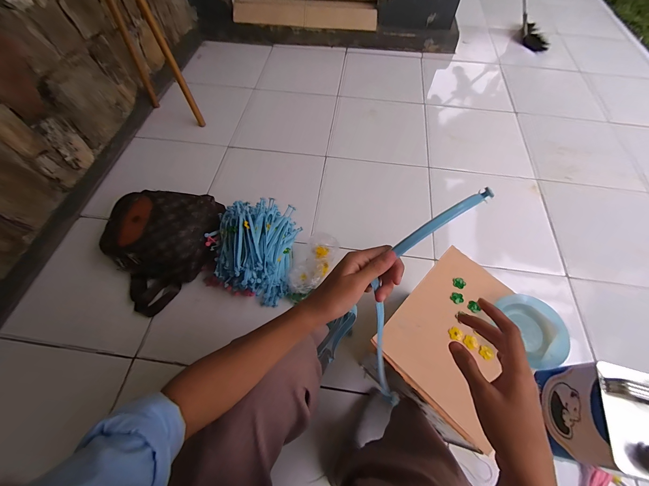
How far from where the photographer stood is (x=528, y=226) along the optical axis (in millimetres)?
977

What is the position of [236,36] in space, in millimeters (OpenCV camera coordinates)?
(-445, -1046, 1390)

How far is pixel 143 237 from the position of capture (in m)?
0.71

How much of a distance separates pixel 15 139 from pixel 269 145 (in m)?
0.71

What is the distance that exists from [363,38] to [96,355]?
1705 millimetres

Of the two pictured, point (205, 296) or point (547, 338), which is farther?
point (205, 296)

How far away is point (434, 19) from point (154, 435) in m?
1.77

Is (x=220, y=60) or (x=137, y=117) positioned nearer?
(x=137, y=117)

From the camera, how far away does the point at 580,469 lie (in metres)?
0.59

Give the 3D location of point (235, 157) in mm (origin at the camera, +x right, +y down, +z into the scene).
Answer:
(-333, -318, 1026)

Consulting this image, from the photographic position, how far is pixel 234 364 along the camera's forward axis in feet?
0.99

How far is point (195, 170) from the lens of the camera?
3.167ft

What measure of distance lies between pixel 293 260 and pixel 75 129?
0.81m

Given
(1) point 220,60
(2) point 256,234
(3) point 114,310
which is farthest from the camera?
(1) point 220,60

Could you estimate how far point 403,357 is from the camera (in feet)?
1.93

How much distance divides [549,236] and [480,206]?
0.26m

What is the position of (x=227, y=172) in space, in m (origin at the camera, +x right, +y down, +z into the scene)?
(-0.357, -0.260, 1.007)

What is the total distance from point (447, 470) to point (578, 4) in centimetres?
255.0

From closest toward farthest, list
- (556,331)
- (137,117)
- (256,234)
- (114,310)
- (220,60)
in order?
1. (556,331)
2. (256,234)
3. (114,310)
4. (137,117)
5. (220,60)

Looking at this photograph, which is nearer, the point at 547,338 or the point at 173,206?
the point at 547,338

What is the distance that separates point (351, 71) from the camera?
51.15 inches

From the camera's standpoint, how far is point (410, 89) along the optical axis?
1217mm

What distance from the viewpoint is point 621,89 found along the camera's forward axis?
1.33 metres
